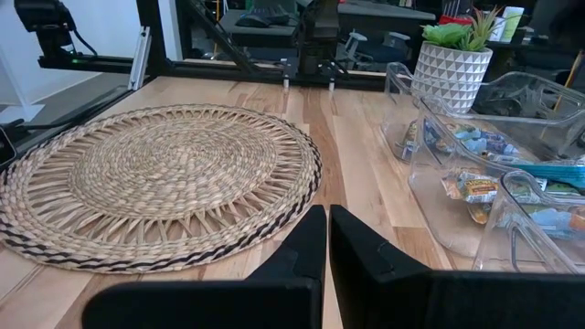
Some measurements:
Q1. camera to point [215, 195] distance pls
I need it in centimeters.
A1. Looks like 33.0 cm.

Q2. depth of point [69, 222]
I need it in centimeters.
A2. About 28.0 cm.

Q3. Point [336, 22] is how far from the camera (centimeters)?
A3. The depth is 62.4 cm.

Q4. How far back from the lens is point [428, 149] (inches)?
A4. Close to 14.1 in.

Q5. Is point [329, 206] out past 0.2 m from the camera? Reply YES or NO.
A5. YES

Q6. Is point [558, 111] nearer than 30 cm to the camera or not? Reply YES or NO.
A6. NO

